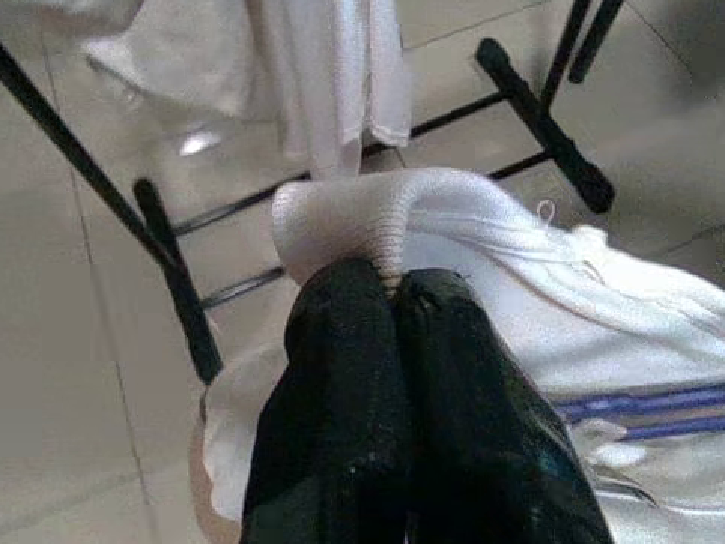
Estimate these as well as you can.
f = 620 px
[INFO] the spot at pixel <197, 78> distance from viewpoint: 46.3 cm
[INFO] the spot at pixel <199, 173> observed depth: 106.2 cm
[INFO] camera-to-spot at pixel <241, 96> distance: 48.0 cm
